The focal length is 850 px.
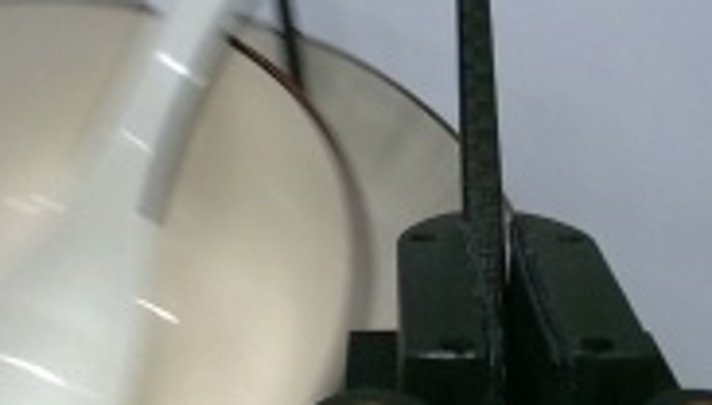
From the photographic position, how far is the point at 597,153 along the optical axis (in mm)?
233

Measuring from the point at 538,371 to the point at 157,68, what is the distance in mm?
97

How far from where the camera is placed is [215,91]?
0.154 meters

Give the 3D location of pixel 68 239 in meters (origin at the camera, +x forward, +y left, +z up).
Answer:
(0.159, 0.052, -0.007)

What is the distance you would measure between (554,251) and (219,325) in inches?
3.38

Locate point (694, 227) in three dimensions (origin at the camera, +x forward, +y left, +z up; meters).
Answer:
(0.220, -0.090, -0.007)

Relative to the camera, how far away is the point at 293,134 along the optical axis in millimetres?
152

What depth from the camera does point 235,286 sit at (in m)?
0.163

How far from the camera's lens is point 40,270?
0.525 ft

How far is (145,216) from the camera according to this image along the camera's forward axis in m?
0.156

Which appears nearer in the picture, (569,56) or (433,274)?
(433,274)

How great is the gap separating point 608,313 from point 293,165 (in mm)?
82

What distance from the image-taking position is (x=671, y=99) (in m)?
0.247

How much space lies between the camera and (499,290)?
10.1 cm

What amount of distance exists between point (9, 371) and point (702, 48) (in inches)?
8.48

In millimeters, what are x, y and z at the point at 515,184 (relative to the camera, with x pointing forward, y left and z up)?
(226, -43, 5)

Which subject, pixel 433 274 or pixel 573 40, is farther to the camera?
pixel 573 40

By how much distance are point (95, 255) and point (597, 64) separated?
0.162m

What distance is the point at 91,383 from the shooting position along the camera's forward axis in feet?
0.514

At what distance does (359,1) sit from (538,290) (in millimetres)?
190
